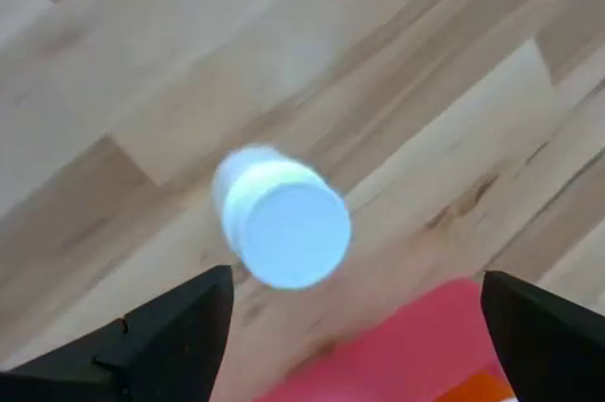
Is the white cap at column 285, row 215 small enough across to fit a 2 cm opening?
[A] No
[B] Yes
[A]
